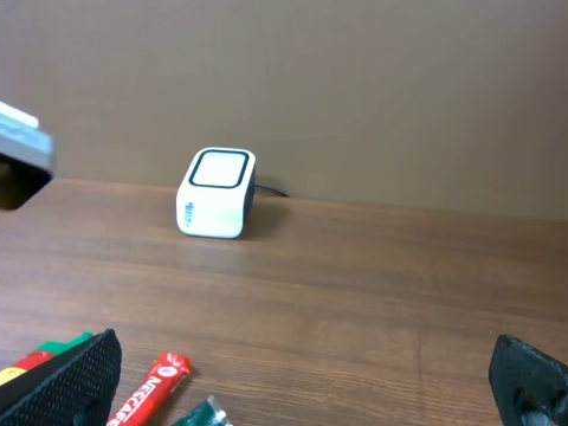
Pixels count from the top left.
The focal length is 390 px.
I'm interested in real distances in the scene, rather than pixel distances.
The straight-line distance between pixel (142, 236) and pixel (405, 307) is 345 millimeters.
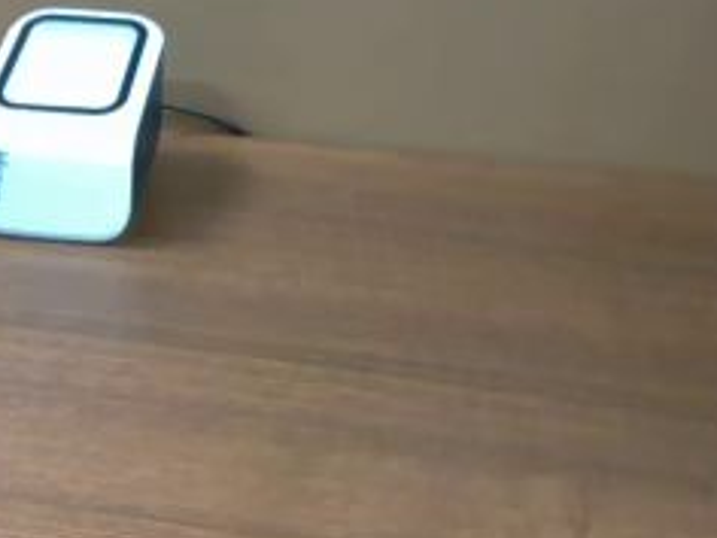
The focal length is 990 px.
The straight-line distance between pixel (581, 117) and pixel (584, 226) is 91 millimeters.
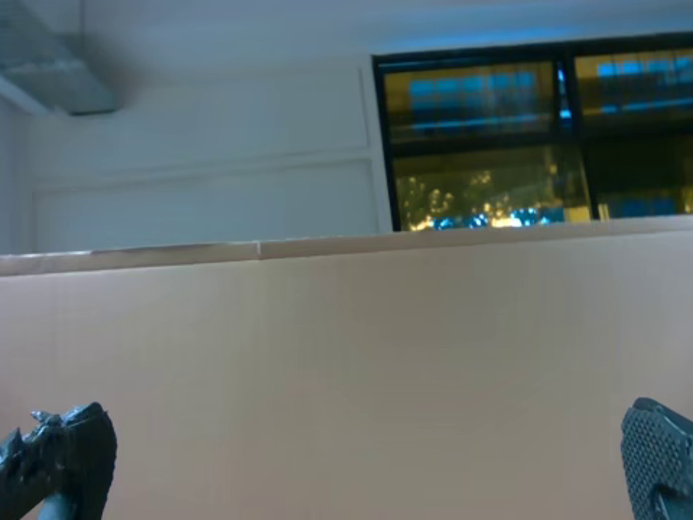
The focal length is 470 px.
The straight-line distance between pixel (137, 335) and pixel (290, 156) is 2004 millimeters.
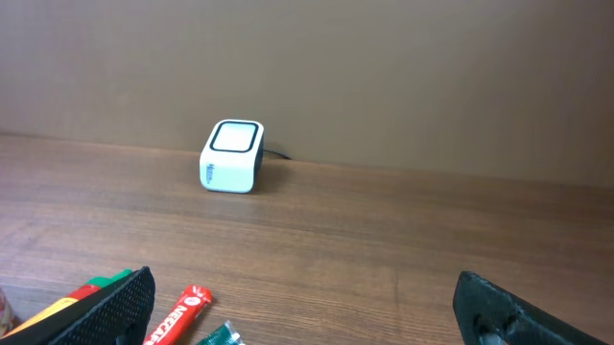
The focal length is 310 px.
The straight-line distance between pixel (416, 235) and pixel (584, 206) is 337 millimeters.
